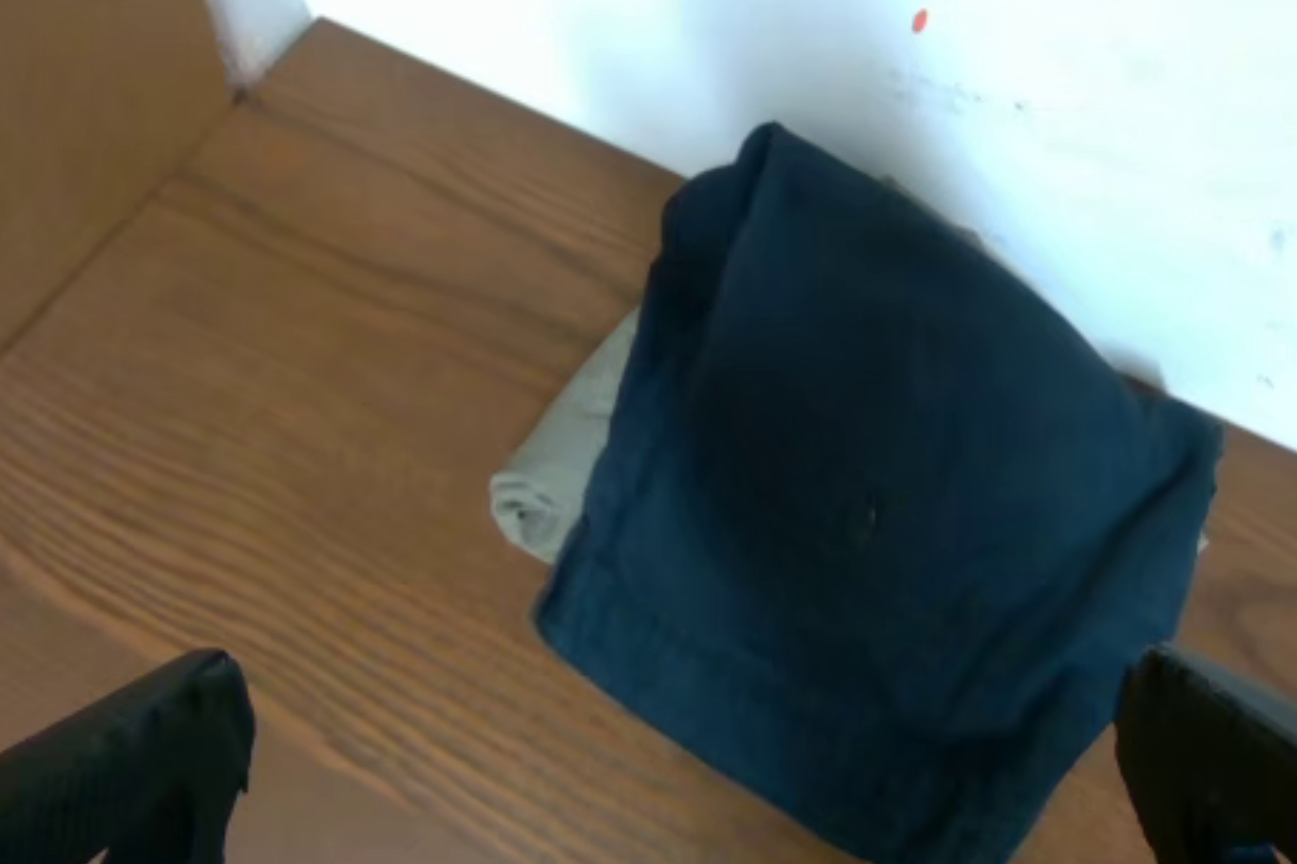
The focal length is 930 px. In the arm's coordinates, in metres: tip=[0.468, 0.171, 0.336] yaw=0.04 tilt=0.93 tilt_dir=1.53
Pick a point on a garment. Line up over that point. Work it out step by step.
Garment: at (873, 568)
Going straight down, the gripper lands at: (602, 807)
Gap right in the image ≈ 0.106 m
Gap up in the image ≈ 0.087 m
Image right, in the arm's axes = (cos(yaw), sin(yaw)) = (cos(0.04), sin(0.04)) = (0.999, 0.040)
Image up, in the arm's axes = (-sin(yaw), cos(yaw)) = (-0.040, 0.999)
Move = gap right × image right + gap up × image up = 0.106 × (0.999, 0.040) + 0.087 × (-0.040, 0.999) = (0.102, 0.091) m
New position = tip + move = (0.468, 0.171) + (0.102, 0.091) = (0.570, 0.262) m
Distance to move = √(0.102² + 0.091²) = 0.137 m
Lined up to begin with (within 0.02 m)? 0.137 ≥ 0.02, so no
